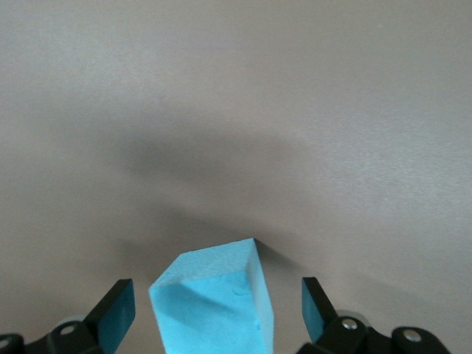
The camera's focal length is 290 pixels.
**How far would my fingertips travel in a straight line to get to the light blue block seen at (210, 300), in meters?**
Around 0.014 m to the light blue block seen at (210, 300).

